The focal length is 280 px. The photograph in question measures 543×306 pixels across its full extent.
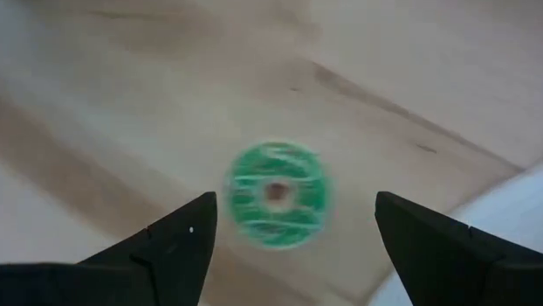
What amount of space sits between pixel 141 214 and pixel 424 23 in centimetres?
18.2

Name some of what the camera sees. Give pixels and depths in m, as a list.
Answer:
- tiny green donut (278, 195): 0.133 m

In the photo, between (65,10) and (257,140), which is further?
(65,10)

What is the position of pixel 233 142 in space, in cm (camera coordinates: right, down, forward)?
(-2.0, -0.6, 15.2)

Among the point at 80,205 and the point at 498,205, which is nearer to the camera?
the point at 498,205

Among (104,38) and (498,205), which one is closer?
(498,205)

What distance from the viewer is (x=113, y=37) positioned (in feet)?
0.557

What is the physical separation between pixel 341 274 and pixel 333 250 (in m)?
0.012

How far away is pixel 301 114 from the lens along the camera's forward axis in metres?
0.150

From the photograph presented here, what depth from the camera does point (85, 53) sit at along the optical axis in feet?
0.559

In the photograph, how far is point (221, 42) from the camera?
161 mm

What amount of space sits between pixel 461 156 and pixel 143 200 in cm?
16.4

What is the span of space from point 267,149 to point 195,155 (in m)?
0.043

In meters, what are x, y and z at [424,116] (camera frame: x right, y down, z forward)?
(0.077, -0.018, 0.142)

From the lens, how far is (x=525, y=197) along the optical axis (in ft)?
0.431

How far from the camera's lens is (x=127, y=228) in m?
0.153

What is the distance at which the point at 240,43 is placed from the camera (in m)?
0.159

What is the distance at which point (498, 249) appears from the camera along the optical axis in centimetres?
6.3
